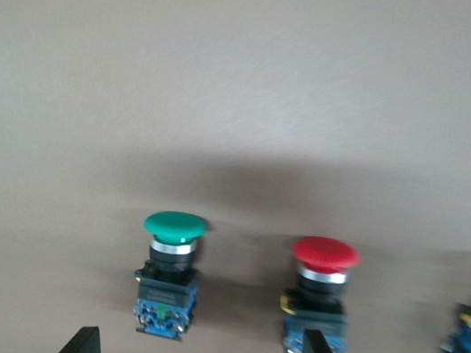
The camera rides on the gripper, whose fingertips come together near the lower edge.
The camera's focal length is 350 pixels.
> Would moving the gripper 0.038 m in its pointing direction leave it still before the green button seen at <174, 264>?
yes
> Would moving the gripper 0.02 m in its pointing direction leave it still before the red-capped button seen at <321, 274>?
yes
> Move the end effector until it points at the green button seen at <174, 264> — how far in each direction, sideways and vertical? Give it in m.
0.022 m to the left, 0.021 m up
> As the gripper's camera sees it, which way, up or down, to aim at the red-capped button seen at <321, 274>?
up
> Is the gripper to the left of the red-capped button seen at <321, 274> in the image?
yes
